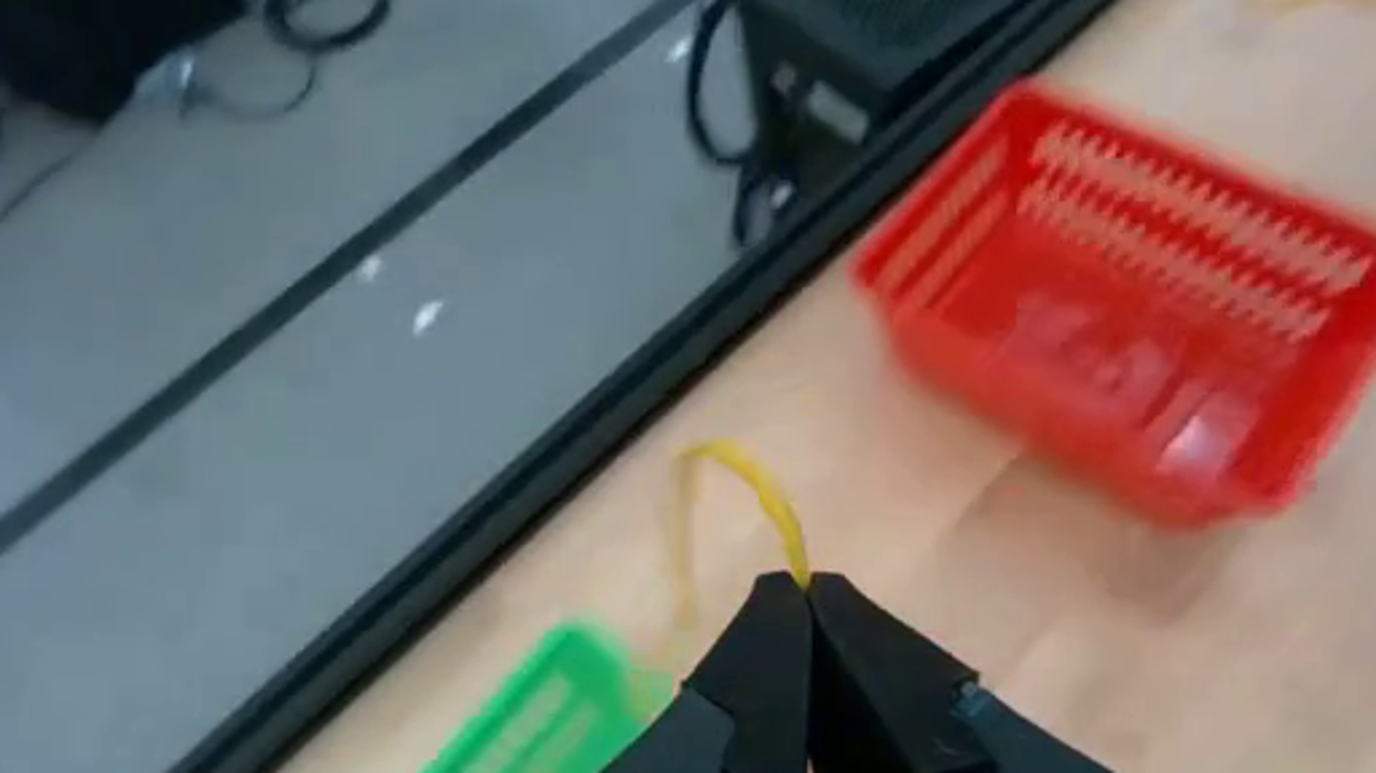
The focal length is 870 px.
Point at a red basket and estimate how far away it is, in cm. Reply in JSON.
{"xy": [1154, 310], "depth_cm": 33.2}
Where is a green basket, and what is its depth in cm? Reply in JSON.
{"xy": [569, 709], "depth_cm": 27.5}
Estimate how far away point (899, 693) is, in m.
0.07
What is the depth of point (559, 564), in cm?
32.8
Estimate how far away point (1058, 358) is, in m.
0.33
